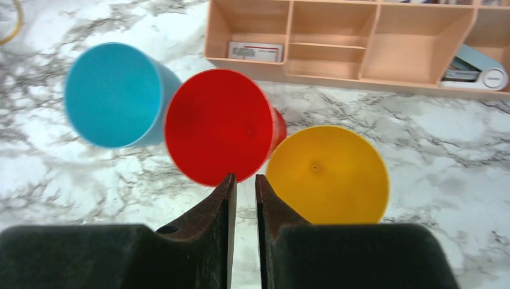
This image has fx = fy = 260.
**Question:** The organiser seen at (377, 45) or the blue cup seen at (121, 87): which is closer to the fingertips of the gripper?
(A) the organiser
(B) the blue cup
**Answer:** (B) the blue cup

**Question:** To get the blue cup seen at (121, 87) over to the red cup seen at (225, 129), would it have to go right or left in the image?
(A) right
(B) left
**Answer:** (A) right

**Question:** Can you tell me whether moving the gripper 5.3 centimeters forward would bring its fingertips beyond the red cup seen at (225, 129)?
(A) Yes
(B) No
**Answer:** (B) No

**Question:** Which direction in the image, down or up, should the red cup seen at (225, 129) be moved toward the organiser seen at (377, 45)?
(A) up
(B) down
**Answer:** (A) up

